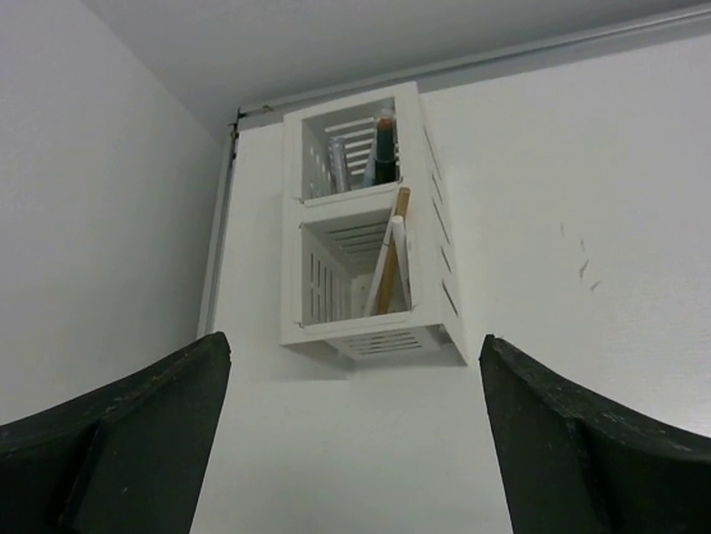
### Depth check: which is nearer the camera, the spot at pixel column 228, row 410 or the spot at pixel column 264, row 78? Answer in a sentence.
Of the spot at pixel column 228, row 410 and the spot at pixel column 264, row 78, the camera is closer to the spot at pixel column 228, row 410.

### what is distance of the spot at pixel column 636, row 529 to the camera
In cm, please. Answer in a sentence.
The spot at pixel column 636, row 529 is at a depth of 5.9 cm.

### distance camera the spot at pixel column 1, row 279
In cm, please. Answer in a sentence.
From the viewpoint of this photo, the spot at pixel column 1, row 279 is 41.6 cm away.

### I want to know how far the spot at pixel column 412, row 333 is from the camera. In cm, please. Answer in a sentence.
Measured from the camera, the spot at pixel column 412, row 333 is 32.9 cm away.

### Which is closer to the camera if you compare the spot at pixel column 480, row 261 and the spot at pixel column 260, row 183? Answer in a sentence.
Of the spot at pixel column 480, row 261 and the spot at pixel column 260, row 183, the one in front from the camera's view is the spot at pixel column 480, row 261.

